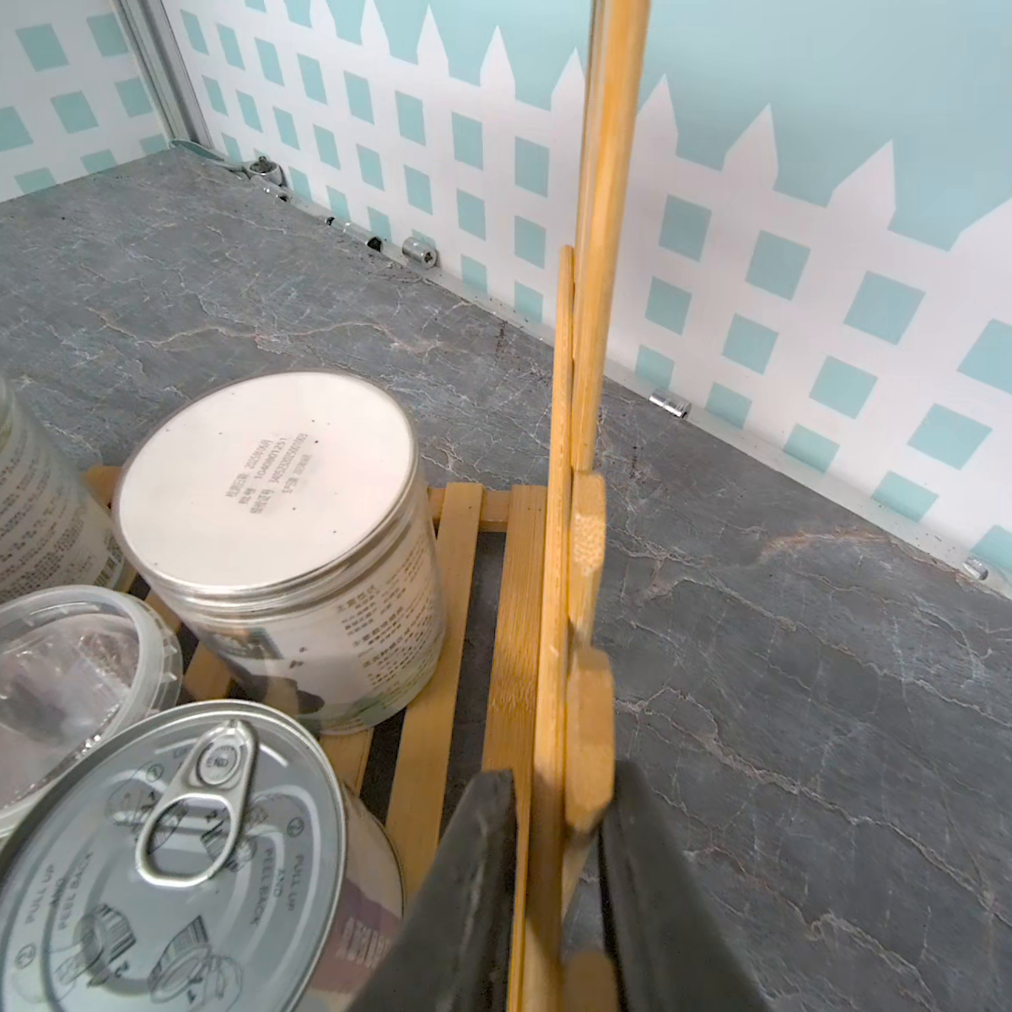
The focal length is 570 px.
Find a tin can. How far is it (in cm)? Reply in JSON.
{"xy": [274, 529], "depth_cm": 15.8}
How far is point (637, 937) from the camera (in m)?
0.062
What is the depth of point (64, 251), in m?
0.462
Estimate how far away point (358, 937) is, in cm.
13.1
